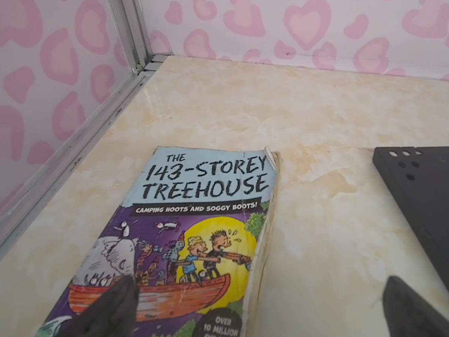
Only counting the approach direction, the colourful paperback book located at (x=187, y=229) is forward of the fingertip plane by 0.082 m.
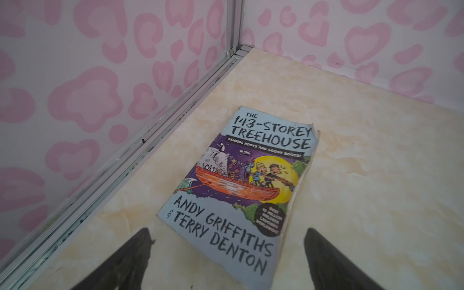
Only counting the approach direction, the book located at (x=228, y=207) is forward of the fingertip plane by 0.066 m.
